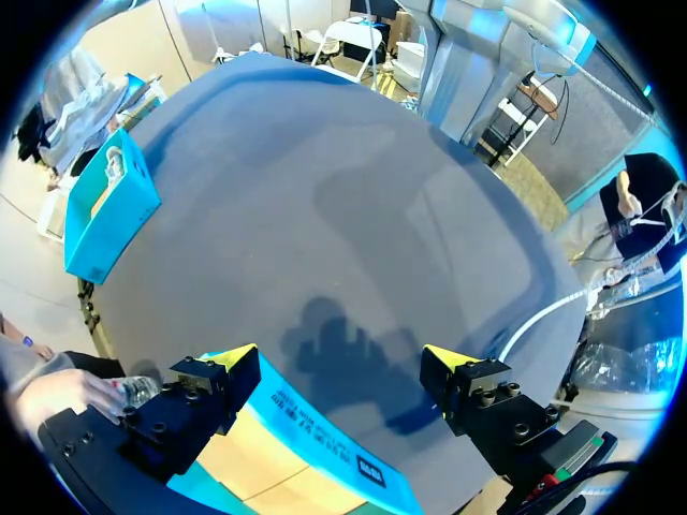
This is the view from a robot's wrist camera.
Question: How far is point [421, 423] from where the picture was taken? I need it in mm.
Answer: 297 millimeters

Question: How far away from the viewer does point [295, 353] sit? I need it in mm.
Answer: 330 millimeters

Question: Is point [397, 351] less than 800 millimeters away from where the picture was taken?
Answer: yep

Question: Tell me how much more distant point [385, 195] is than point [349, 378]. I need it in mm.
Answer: 92 millimeters

